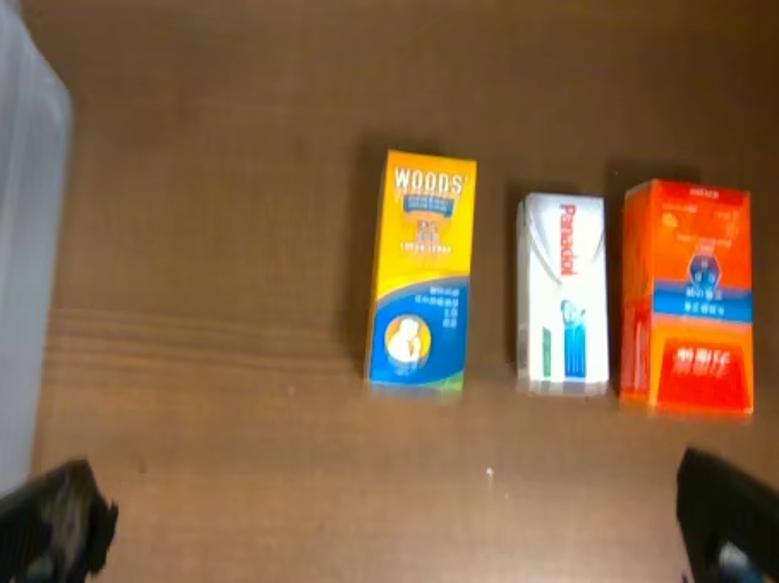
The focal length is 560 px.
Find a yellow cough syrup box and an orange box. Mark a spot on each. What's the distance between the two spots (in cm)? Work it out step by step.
Yellow cough syrup box: pixel (426, 210), depth ~ 33.9 cm
Orange box: pixel (685, 218), depth ~ 35.7 cm
Gap across the image ~ 16.9 cm
Depth gap = 35.7 - 33.9 = 1.8 cm
Distance = sqrt(gap across the image**2 + depth gap**2) = sqrt(16.9**2 + 1.8**2) = 17.0 cm
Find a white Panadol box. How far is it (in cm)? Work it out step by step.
Location: (560, 222)
Edges: (561, 195), (564, 391)
Span in the image = sqrt((564 - 561)**2 + (391 - 195)**2) = 196 px
Real span ~ 12.8 cm
Depth = focal length * real span / span in the image = 560 * 12.8 / 196 = 36.6 cm
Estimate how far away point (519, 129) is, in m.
0.399
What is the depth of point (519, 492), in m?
0.357
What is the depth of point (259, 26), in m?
0.397
